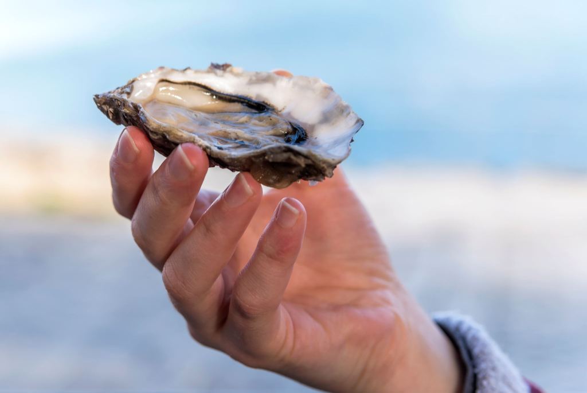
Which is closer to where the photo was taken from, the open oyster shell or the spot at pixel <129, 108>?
The spot at pixel <129, 108>.
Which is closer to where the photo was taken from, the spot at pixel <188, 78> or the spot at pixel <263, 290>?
The spot at pixel <263, 290>.
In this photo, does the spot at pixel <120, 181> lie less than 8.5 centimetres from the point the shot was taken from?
No.
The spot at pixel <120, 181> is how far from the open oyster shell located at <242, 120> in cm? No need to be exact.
About 5 centimetres.
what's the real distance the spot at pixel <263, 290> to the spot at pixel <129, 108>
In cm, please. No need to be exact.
About 7 centimetres.
